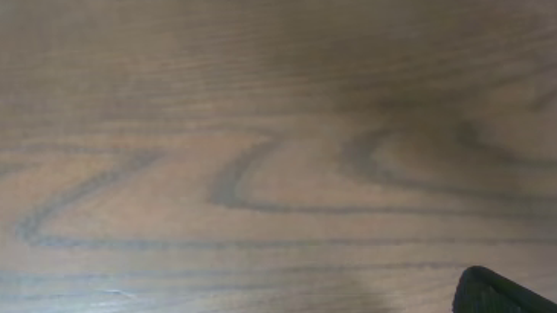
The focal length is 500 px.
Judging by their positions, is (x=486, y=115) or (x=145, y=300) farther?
(x=486, y=115)

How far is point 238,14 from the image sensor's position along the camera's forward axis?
36.7 centimetres

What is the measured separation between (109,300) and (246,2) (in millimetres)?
235

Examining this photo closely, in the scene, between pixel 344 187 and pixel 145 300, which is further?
pixel 344 187

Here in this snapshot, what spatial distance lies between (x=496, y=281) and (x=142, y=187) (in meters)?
0.28

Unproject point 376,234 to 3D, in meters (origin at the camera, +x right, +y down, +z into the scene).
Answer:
(0.063, 0.051, 0.345)

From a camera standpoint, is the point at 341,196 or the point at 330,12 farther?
the point at 330,12

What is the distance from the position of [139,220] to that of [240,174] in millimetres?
76

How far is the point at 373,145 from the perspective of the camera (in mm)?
356

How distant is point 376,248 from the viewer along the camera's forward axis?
343mm

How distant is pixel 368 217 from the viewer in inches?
13.64

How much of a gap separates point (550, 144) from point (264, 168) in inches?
7.66

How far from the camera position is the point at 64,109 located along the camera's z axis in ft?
1.13

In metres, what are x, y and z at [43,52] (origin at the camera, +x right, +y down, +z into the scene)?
(-0.178, -0.079, 0.351)

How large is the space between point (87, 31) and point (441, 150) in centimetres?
27.1

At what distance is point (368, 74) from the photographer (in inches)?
14.40

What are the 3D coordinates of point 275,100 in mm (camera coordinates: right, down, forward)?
(-3, -41, 357)

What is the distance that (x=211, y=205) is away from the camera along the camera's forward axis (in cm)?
34.0

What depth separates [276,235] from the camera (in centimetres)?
34.0

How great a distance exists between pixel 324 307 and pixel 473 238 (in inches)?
4.27

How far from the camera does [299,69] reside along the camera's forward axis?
1.189 ft
